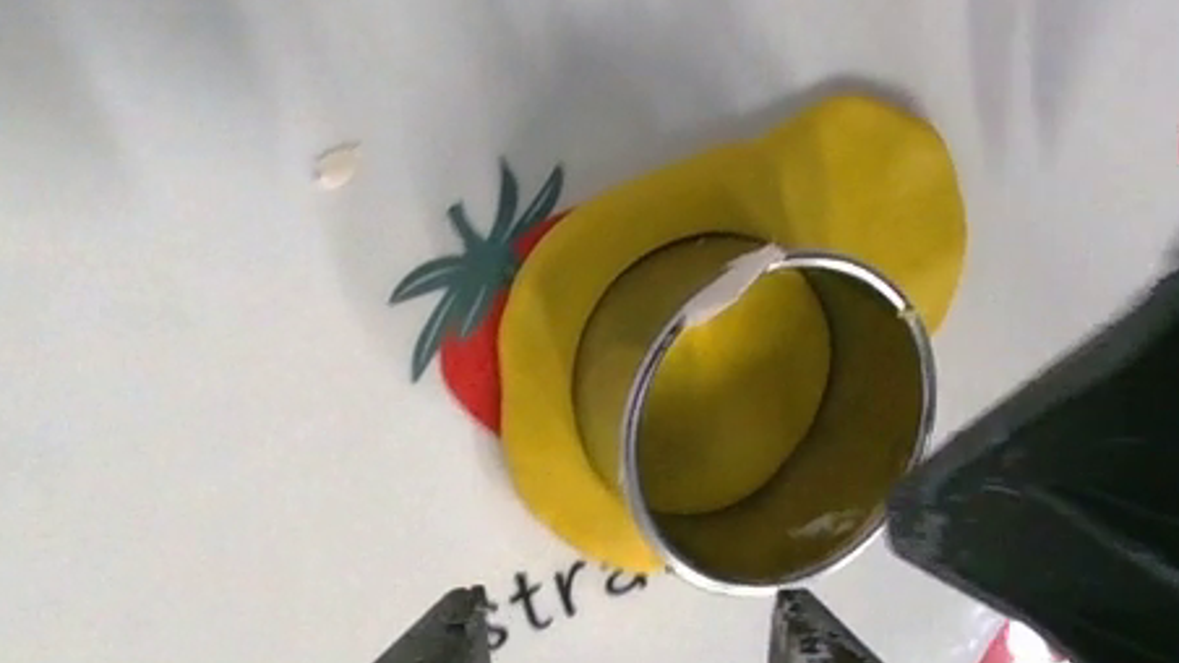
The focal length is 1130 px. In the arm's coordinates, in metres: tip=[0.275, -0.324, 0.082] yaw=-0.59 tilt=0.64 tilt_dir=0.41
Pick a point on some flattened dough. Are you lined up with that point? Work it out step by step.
Flattened dough: at (849, 173)
Where the gripper would land, going straight down: (491, 459)
Offset right in the picture ≈ 0.070 m
Offset up in the picture ≈ 0.050 m
Picture right, in the arm's axes = (cos(yaw), sin(yaw)) = (cos(-0.59), sin(-0.59)) = (0.831, -0.556)
Picture up, in the arm's axes = (-sin(yaw), cos(yaw)) = (0.556, 0.831)
Move = offset right × picture right + offset up × picture up = 0.070 × (0.831, -0.556) + 0.050 × (0.556, 0.831) = (0.086, 0.003) m
Goal = tip + move = (0.275, -0.324) + (0.086, 0.003) = (0.361, -0.321) m
Length of the move = √(0.086² + 0.003²) = 0.086 m
Lined up (within 0.02 m)? 0.086 ≥ 0.02, so no
